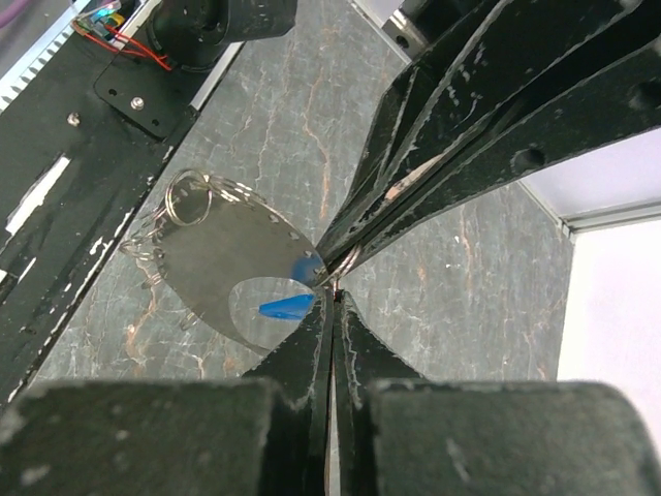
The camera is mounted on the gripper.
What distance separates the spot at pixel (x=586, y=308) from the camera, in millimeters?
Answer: 806
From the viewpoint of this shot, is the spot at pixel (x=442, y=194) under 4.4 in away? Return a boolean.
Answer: False
